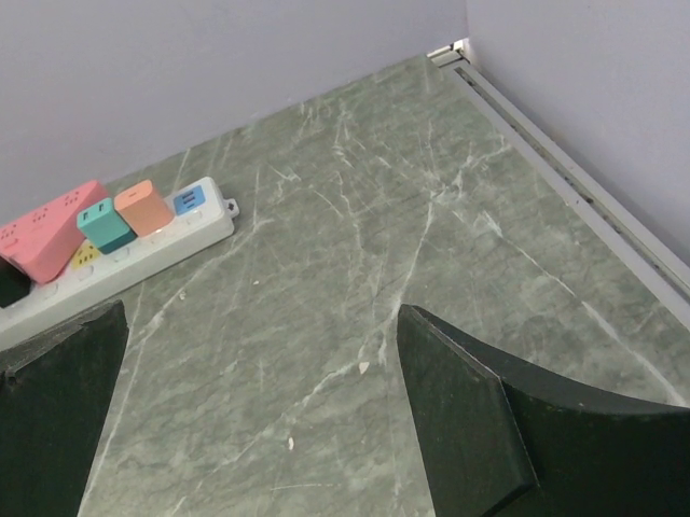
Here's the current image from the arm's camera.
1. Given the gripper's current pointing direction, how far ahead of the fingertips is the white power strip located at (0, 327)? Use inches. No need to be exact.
approximately 7in
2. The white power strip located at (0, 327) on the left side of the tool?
yes
